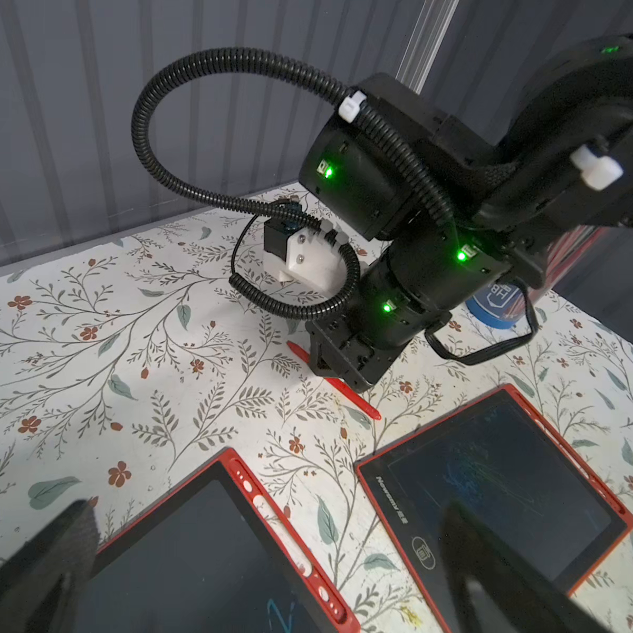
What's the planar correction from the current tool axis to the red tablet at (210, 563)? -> 3.7 centimeters left; 16.0 centimeters down
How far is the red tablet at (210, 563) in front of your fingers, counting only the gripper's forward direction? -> 8.0 centimeters
